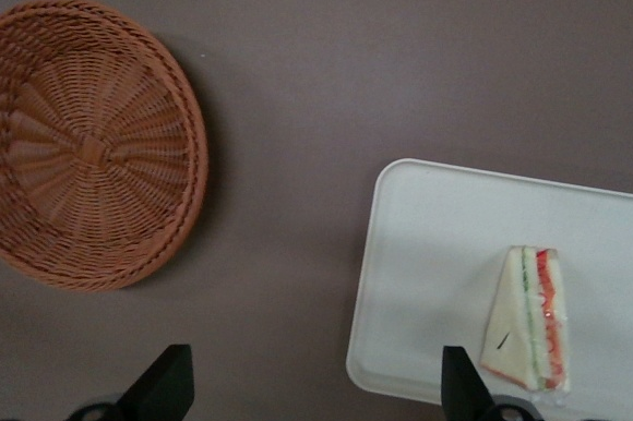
Q: Width of the sandwich seen at <529, 317> please. Roughly is fine. Don't use digits.
A: Eight centimetres
Q: Estimate the physical length of the sandwich seen at <529, 317> from the picture. Roughly is fine. Don't use digits.
A: Fourteen centimetres
Q: what is distance between the sandwich seen at <529, 317> and the basket seen at <93, 144>
Roughly is fine. Don't use digits.
A: Fifty centimetres
